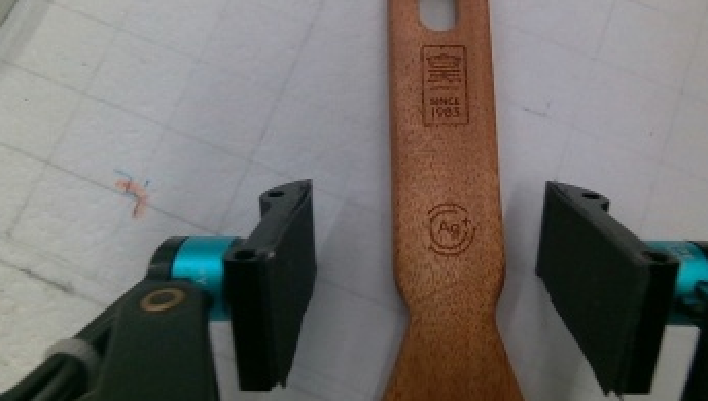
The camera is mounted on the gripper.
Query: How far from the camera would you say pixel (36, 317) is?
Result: 11.1 centimeters.
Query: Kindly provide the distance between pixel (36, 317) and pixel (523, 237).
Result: 11.8 centimeters.
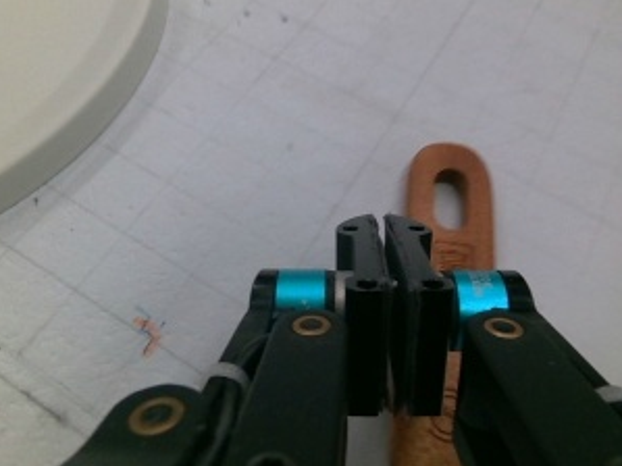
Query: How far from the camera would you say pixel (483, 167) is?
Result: 13.6 centimeters.
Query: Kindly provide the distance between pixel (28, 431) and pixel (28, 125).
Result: 8.2 centimeters.
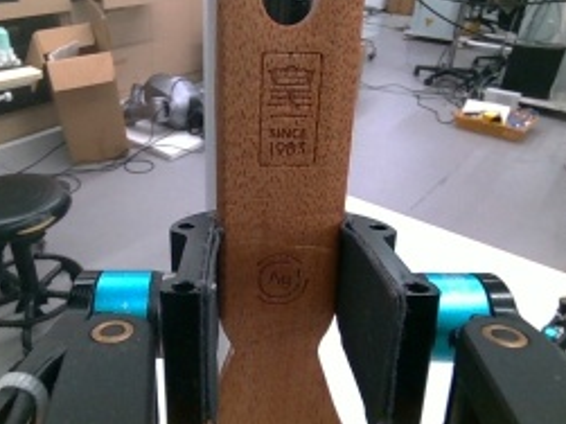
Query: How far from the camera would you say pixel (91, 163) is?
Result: 237.9 centimeters.
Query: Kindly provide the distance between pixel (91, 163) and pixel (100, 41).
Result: 67.1 centimeters.
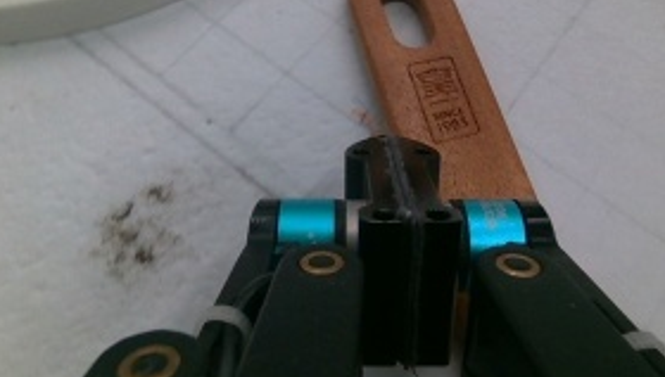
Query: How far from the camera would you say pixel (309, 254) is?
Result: 6.8 centimeters.
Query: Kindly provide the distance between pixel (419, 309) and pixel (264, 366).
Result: 2.9 centimeters.
